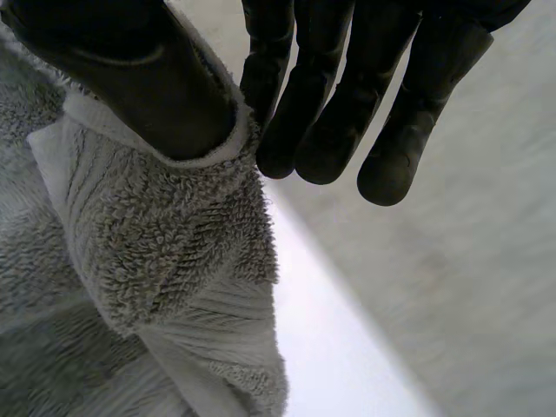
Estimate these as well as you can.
**Please estimate how far the surface at (436, 340) lies from the surface at (479, 69).
(a) 17 in
(b) 9 in
(c) 31 in
(d) 5 in**
(a)

**Of the two, the surface at (549, 82) and the surface at (424, 348), which is closest to the camera?
(a) the surface at (424, 348)
(b) the surface at (549, 82)**
(b)

**I want to know how far the surface at (548, 330) is from the camera.
(a) 4 in
(b) 19 in
(c) 2 in
(d) 9 in**
(b)

**What is the depth separation between the surface at (351, 193) and the surface at (223, 44), the farther of the two?
(a) 4 in
(b) 7 in
(c) 12 in**
(a)

**Please report the distance between the lens and the surface at (436, 340).
(a) 47 in
(b) 22 in**
(b)

**I want to know how far the surface at (479, 69) is from the camera.
(a) 19 in
(b) 32 in**
(a)

